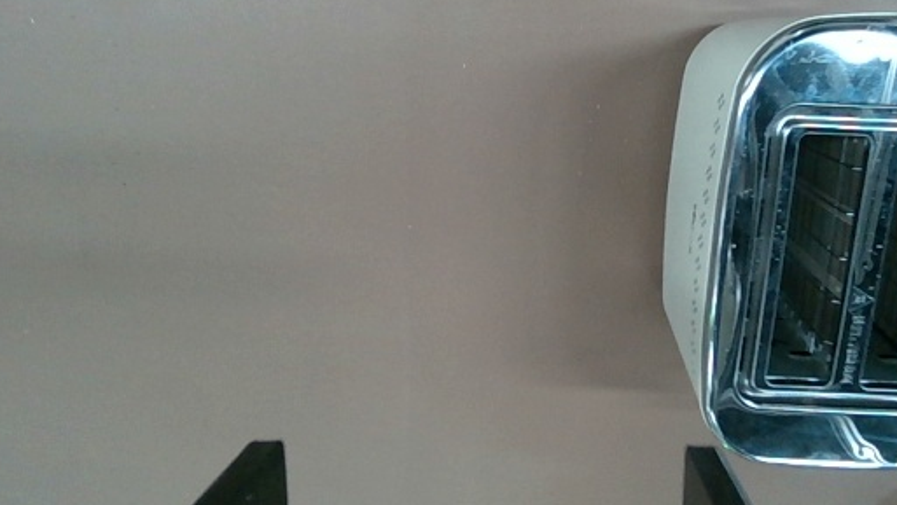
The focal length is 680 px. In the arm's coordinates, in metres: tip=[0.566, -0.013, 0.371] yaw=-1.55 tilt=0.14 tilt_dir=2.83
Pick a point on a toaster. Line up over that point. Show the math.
Toaster: pixel (864, 247)
Where the gripper would land: (538, 175)
Offset right in the picture ≈ 0.176 m
Offset up in the picture ≈ -0.006 m
Picture right, in the arm's axes = (cos(yaw), sin(yaw)) = (cos(-1.55), sin(-1.55)) = (0.021, -1.000)
Picture up, in the arm's axes = (-sin(yaw), cos(yaw)) = (1.000, 0.021)
Move = offset right · picture right + offset up · picture up = 0.176 · (0.021, -1.000) + (-0.006) · (1.000, 0.021) = (-0.002, -0.176) m
Goal = tip + move = (0.566, -0.013) + (-0.002, -0.176) = (0.564, -0.189) m
Length of the move = √((-0.002)² + (-0.176)²) = 0.176 m
Lined up to begin with (within 0.02 m)? 0.176 ≥ 0.02, so no
